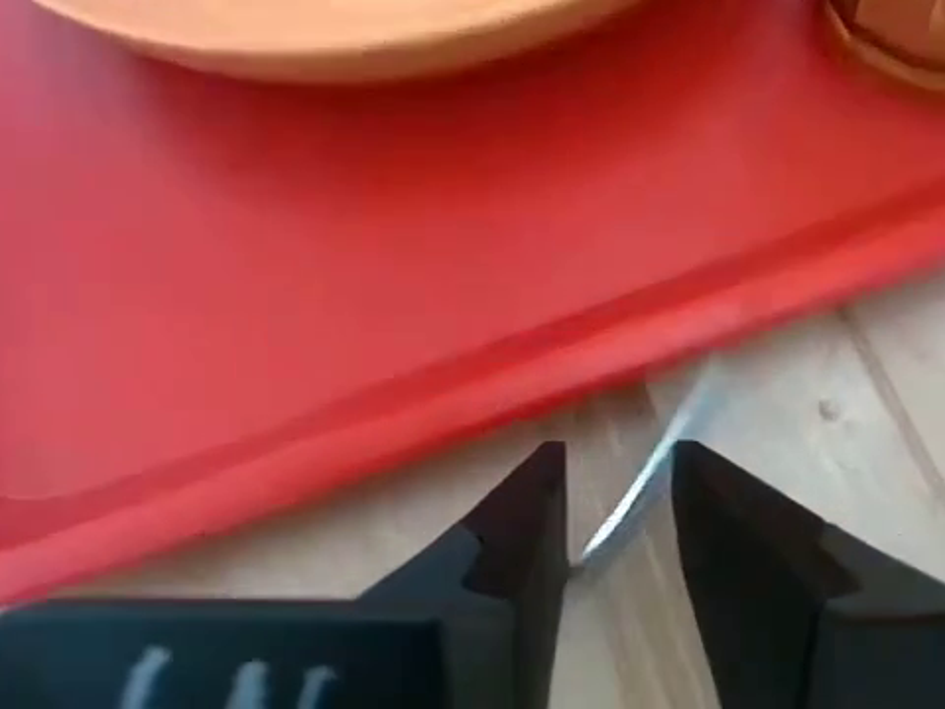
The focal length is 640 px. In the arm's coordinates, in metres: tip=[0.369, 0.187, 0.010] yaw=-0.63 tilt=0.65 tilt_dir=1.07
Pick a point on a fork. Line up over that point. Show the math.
Fork: pixel (640, 483)
Going straight down, the gripper lands at: (615, 474)
Offset right in the picture ≈ 0.004 m
Offset up in the picture ≈ -0.002 m
Picture right, in the arm's axes = (cos(yaw), sin(yaw)) = (cos(-0.63), sin(-0.63)) = (0.808, -0.589)
Picture up, in the arm's axes = (-sin(yaw), cos(yaw)) = (0.589, 0.808)
Move = offset right × picture right + offset up × picture up = 0.004 × (0.808, -0.589) + (-0.002) × (0.589, 0.808) = (0.002, -0.004) m
Target = tip + move = (0.369, 0.187) + (0.002, -0.004) = (0.371, 0.183) m
Length of the move = √(0.002² + (-0.004)²) = 0.004 m
Lined up to begin with (within 0.02 m)? 0.004 < 0.02, so yes
